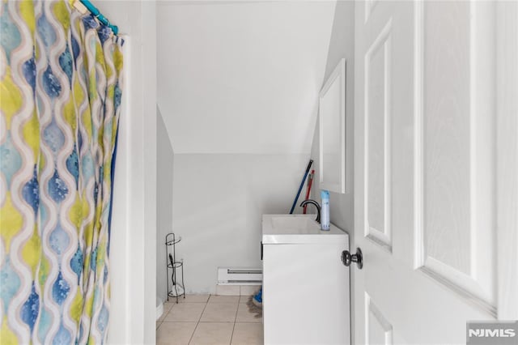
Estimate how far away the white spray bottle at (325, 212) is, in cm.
156.3
